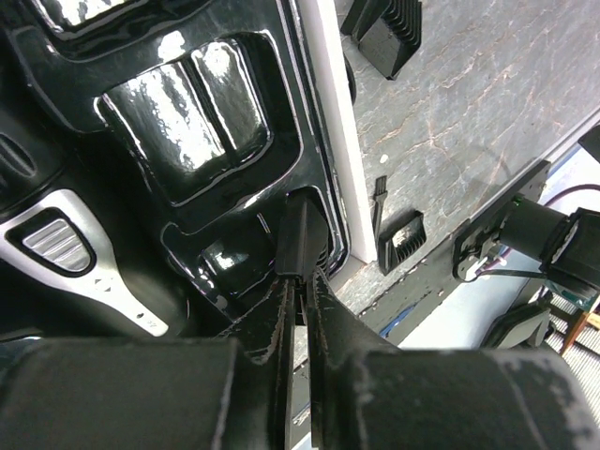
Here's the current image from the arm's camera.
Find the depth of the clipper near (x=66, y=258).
10 centimeters

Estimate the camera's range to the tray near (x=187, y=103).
11 centimeters

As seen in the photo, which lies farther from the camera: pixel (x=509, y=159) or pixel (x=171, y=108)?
pixel (x=509, y=159)

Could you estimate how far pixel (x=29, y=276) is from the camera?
10 centimeters

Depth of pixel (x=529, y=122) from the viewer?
40 centimeters

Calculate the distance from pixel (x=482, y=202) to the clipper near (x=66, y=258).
42 centimeters

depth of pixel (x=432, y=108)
27 centimeters

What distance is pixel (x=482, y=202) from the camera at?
42 centimeters

